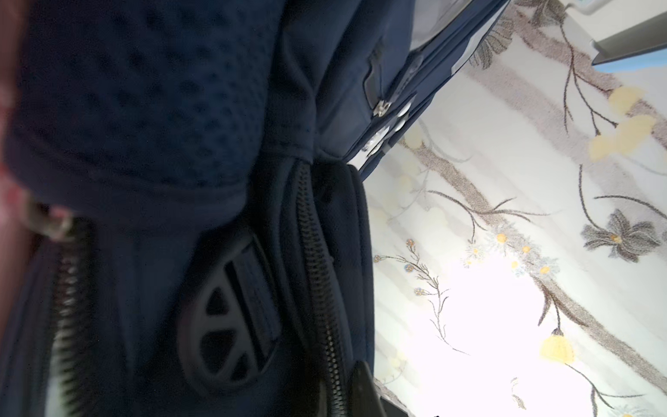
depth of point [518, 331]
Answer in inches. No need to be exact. 24 in
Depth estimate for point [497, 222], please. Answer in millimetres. 577 mm
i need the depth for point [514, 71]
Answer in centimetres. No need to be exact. 50 cm
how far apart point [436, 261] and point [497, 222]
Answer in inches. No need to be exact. 6 in
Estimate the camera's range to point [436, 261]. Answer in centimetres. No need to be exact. 66 cm
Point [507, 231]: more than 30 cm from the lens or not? yes
